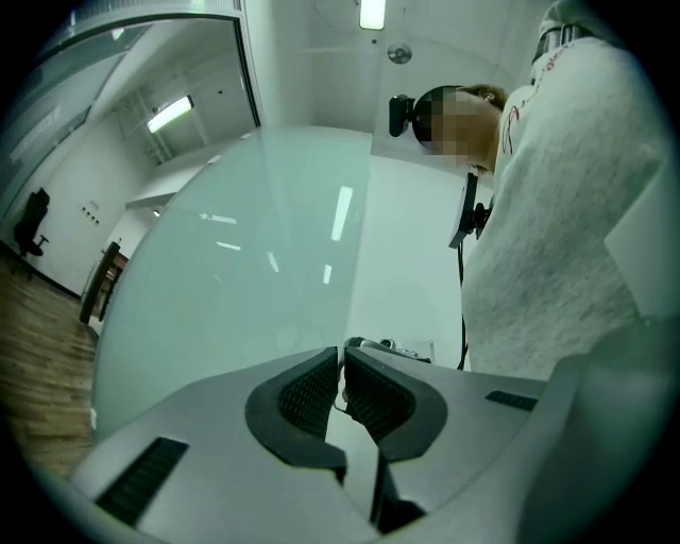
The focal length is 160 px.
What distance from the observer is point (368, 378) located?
0.080 meters

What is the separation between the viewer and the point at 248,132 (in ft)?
2.514

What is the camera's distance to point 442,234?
28.22 inches

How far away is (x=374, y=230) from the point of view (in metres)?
0.726

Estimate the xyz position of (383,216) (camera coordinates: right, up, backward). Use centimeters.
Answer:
(21.4, 27.0, -76.1)

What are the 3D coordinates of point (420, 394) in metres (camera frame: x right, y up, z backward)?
(0.032, -0.050, -0.051)

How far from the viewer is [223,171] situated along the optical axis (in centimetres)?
66.9

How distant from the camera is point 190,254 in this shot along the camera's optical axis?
0.504m

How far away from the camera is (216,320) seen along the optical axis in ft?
1.437

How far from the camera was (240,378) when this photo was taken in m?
0.060

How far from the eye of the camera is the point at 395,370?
0.233 ft

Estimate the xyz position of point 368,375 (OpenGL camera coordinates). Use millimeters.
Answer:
(16, -59, -80)
